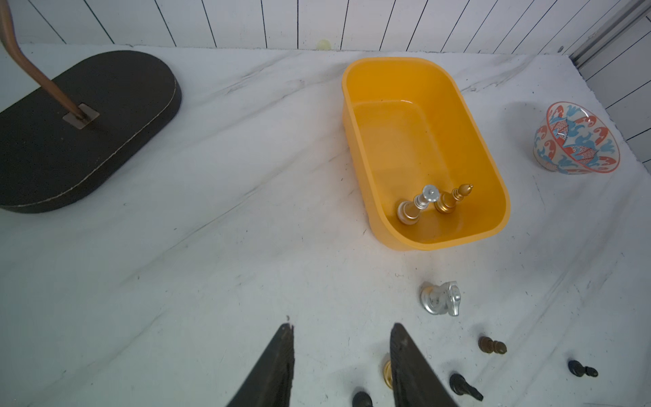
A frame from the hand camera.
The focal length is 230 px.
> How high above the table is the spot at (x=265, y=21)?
1.9 centimetres.
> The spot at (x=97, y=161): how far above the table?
1.8 centimetres.
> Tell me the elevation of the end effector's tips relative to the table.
15.9 centimetres.
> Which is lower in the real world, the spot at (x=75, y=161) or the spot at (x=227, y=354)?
The spot at (x=227, y=354).
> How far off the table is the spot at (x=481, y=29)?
2.7 centimetres.
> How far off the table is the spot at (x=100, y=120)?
2.1 centimetres.
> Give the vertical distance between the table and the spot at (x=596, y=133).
4.4 centimetres.
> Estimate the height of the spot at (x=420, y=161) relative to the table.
0.0 centimetres.
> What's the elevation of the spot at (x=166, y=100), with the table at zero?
1.9 centimetres.
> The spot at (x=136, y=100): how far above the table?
2.0 centimetres.
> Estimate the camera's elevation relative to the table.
26.5 centimetres.
